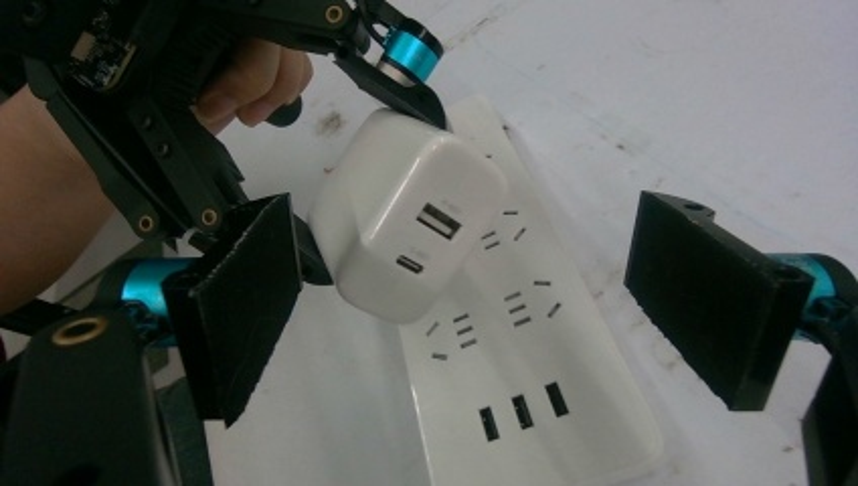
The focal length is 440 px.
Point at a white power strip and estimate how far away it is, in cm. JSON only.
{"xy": [537, 373], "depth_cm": 17.3}
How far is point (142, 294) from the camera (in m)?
0.078
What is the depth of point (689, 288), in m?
0.090
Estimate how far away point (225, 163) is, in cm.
16.2
